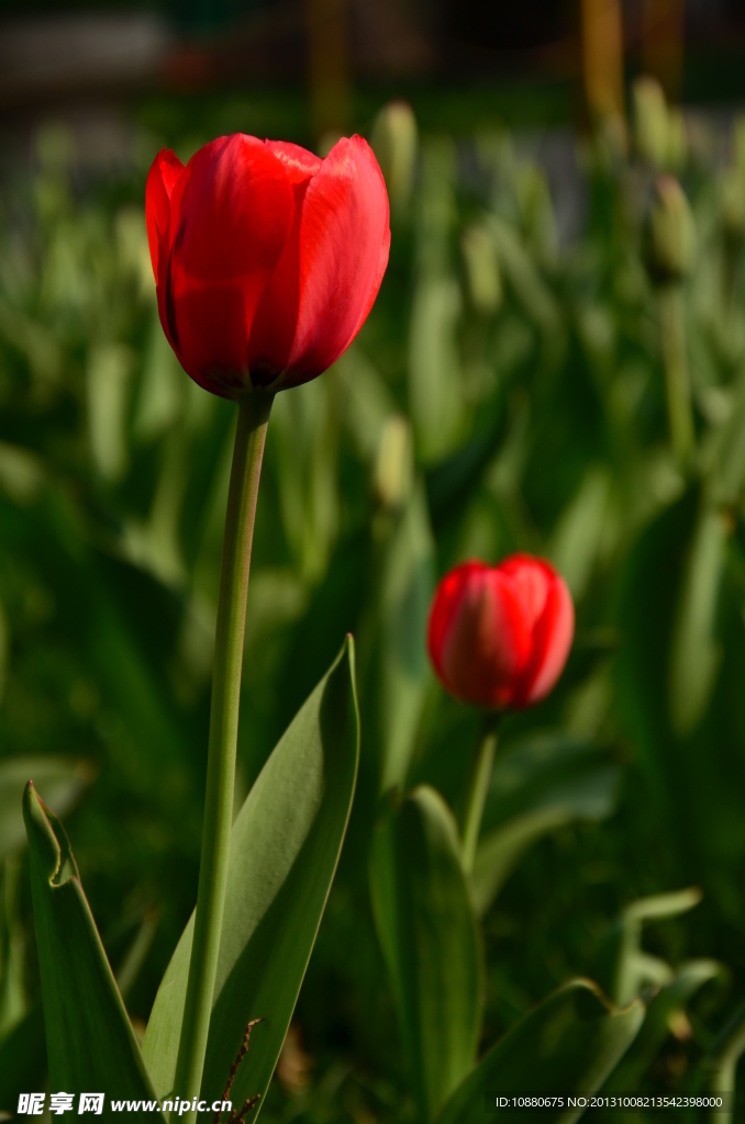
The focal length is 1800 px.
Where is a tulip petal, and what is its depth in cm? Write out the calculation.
Position in the image: (222, 255)
Edge pixels: (201, 383), (242, 134)
Span in the image = sqrt((242 - 201)^2 + (383 - 134)^2) = 252 px
Physical span: about 5.9 cm
Distance from the camera = focal length * physical span / span in the image = 1800 * 5.9 / 252 = 42.1 cm
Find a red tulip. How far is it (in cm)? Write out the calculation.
Position in the image: (265, 256)
Edge pixels: (208, 389), (341, 139)
Span in the image = sqrt((341 - 208)^2 + (389 - 139)^2) = 283 px
Physical span: about 6.7 cm
Distance from the camera = focal length * physical span / span in the image = 1800 * 6.7 / 283 = 42.6 cm
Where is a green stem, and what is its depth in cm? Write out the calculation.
Position in the image: (224, 740)
Edge pixels: (190, 1122), (252, 396)
Span in the image = sqrt((252 - 190)^2 + (1122 - 396)^2) = 729 px
Physical span: about 17.8 cm
Distance from the camera = focal length * physical span / span in the image = 1800 * 17.8 / 729 = 44.0 cm
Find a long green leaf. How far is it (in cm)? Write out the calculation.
Position in the image: (271, 892)
Edge pixels: (203, 1094), (353, 643)
Span in the image = sqrt((353 - 203)^2 + (1094 - 643)^2) = 475 px
Physical span: about 13.3 cm
Distance from the camera = focal length * physical span / span in the image = 1800 * 13.3 / 475 = 50.4 cm
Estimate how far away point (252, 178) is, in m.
0.416
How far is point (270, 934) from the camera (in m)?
0.501
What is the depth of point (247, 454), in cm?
43.3
